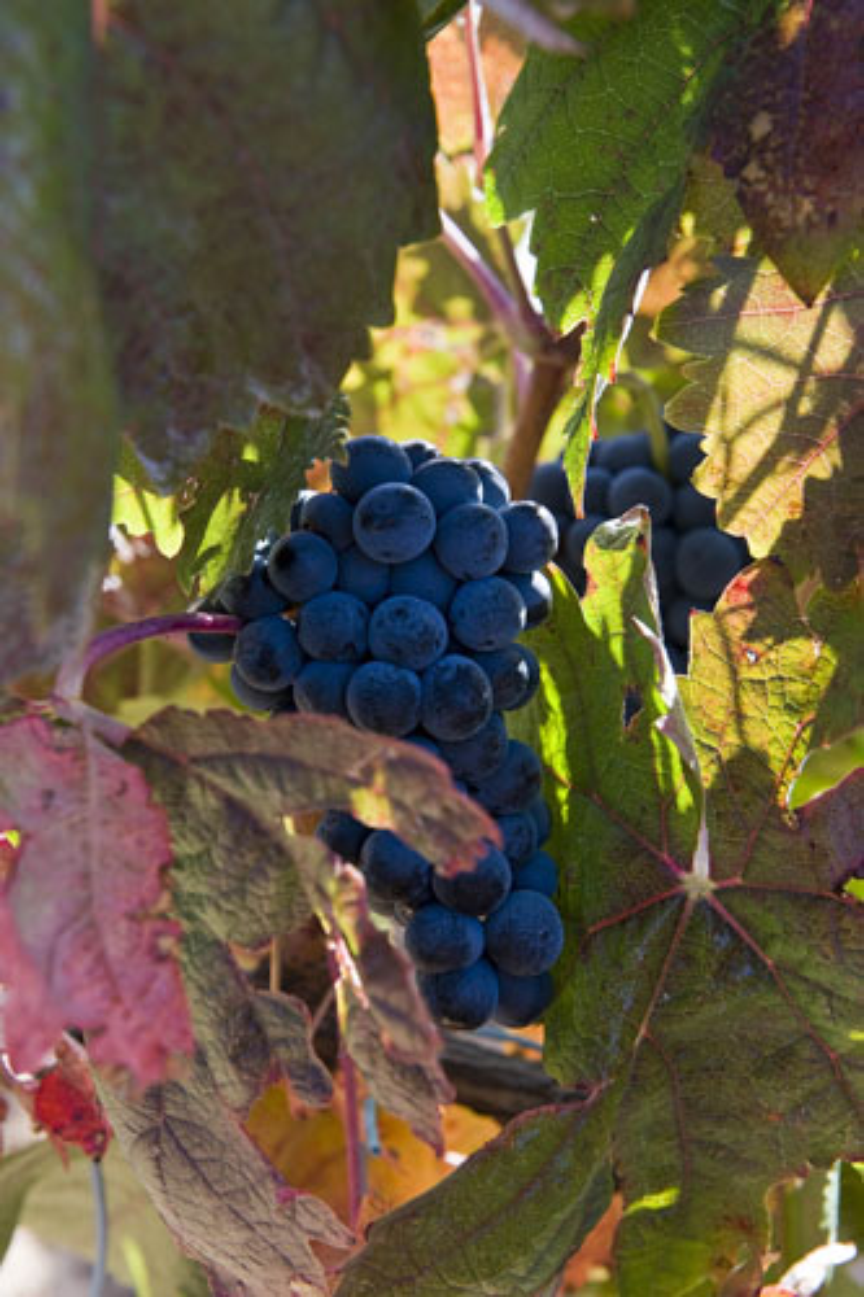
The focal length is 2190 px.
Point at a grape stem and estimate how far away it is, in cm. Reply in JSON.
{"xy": [131, 636], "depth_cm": 38.3}
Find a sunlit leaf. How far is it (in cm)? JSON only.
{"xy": [777, 411], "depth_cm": 41.4}
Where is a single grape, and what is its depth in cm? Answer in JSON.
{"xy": [369, 465], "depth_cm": 38.7}
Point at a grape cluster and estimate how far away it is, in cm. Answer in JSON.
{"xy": [429, 680], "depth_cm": 37.5}
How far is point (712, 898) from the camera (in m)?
0.405
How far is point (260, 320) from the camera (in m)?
0.312
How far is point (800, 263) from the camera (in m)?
0.357
